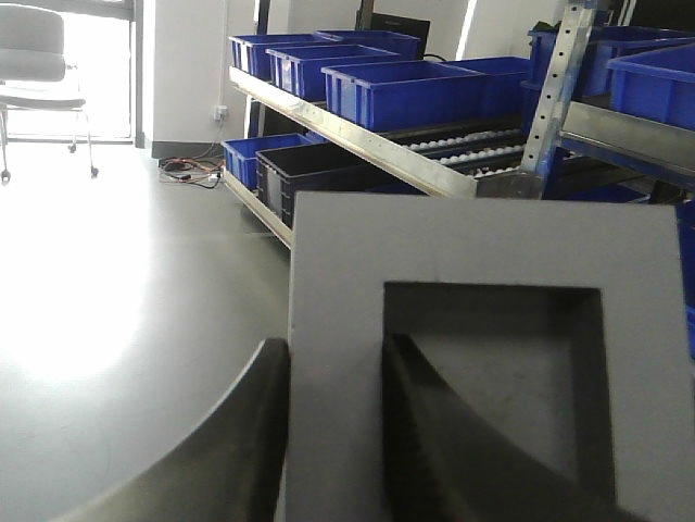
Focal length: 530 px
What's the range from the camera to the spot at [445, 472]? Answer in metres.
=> around 0.070m
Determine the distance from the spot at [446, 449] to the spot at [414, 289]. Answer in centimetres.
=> around 6.1cm
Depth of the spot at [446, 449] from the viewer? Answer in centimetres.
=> around 7.5cm
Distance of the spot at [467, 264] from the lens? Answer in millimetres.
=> around 124mm
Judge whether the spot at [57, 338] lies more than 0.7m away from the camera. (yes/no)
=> yes
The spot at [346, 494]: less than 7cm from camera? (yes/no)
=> no
